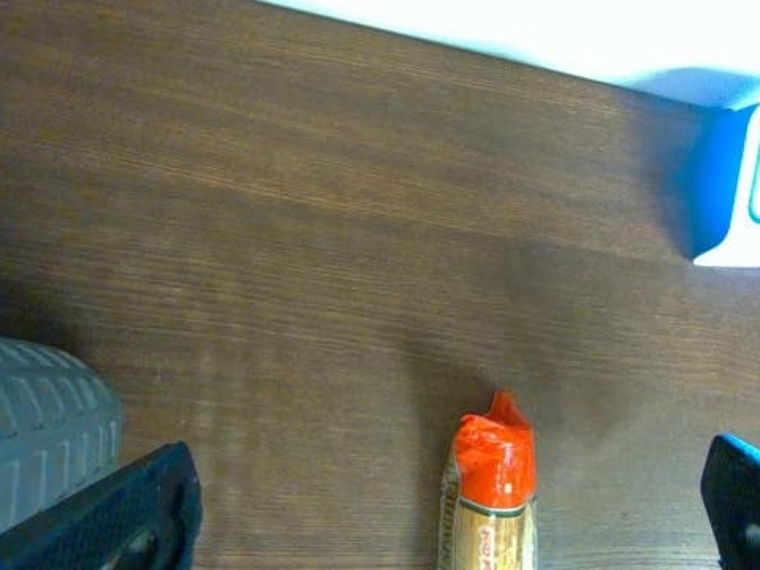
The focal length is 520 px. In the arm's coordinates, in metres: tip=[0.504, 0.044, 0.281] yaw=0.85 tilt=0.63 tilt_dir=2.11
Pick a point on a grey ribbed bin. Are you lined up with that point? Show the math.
Grey ribbed bin: pixel (32, 406)
Where the gripper would land, going straight down: (364, 384)
Gap right in the image ≈ -0.155 m
Gap up in the image ≈ -0.005 m
Image right, in the arm's axes = (cos(yaw), sin(yaw)) = (cos(0.85), sin(0.85)) = (0.660, 0.751)
Image up, in the arm's axes = (-sin(yaw), cos(yaw)) = (-0.751, 0.660)
Move = gap right × image right + gap up × image up = -0.155 × (0.660, 0.751) + (-0.005) × (-0.751, 0.660) = (-0.099, -0.120) m
Target = tip + move = (0.504, 0.044) + (-0.099, -0.120) = (0.405, -0.076) m
Distance to move = √((-0.099)² + (-0.120)²) = 0.156 m
Lined up (within 0.02 m)? 0.156 ≥ 0.02, so no
